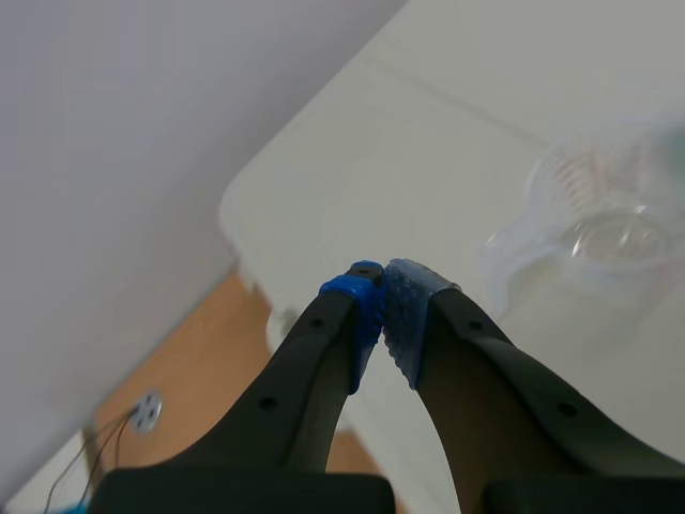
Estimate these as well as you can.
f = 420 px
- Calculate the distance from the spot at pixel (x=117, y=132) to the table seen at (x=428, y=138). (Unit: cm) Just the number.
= 43.2
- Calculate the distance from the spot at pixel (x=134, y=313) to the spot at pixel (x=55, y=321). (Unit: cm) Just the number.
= 12.2
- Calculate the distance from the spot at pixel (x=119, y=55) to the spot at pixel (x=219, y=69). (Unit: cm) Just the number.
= 13.0
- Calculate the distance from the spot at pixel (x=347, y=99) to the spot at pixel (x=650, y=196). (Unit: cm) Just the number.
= 34.5
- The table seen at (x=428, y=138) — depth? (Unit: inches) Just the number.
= 16.8
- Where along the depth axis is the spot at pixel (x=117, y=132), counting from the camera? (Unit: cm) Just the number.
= 57.8
